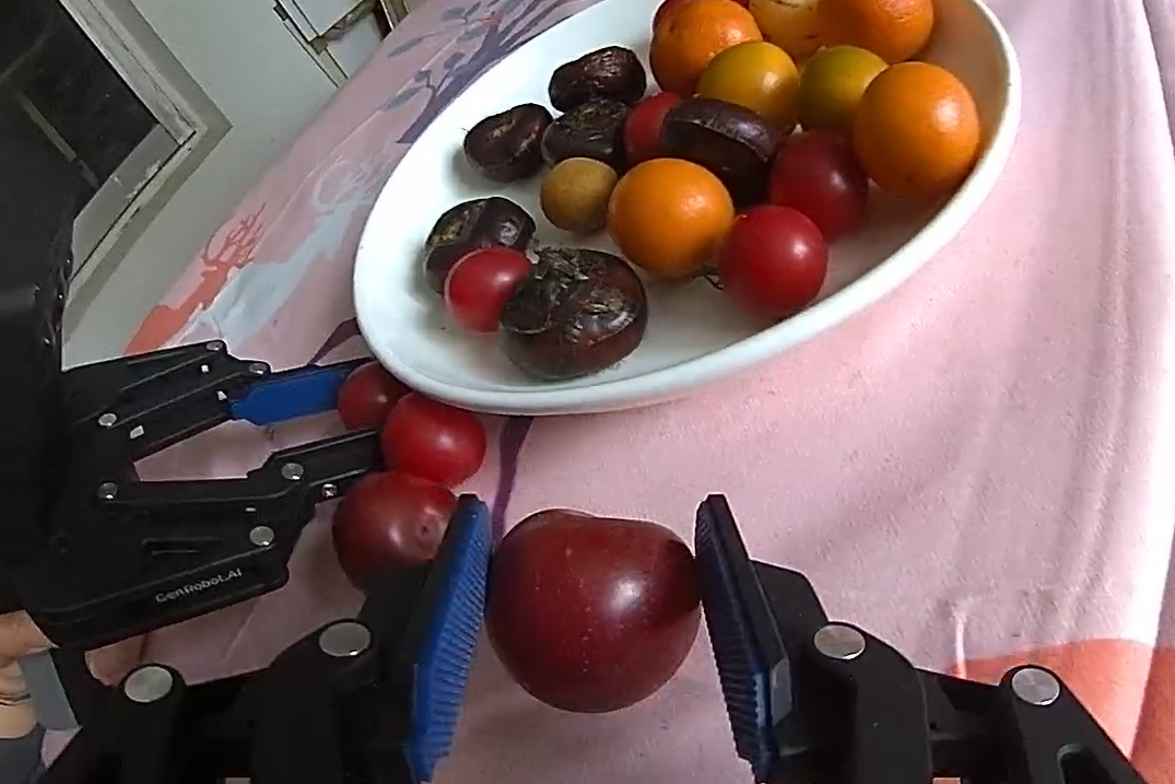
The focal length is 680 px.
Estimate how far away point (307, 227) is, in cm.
40.5
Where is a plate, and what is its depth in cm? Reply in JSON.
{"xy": [441, 178], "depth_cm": 30.1}
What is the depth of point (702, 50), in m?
0.230
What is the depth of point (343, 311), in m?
0.319
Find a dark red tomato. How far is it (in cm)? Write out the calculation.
Position in the image: (775, 253)
Endpoints: (752, 312), (795, 210)
Size in the image = sqrt((795 - 752)^2 + (312 - 210)^2) = 111 px
Real size: about 2.8 cm
Depth = focal length * real size / size in the image = 680 * 2.8 / 111 = 17.2 cm
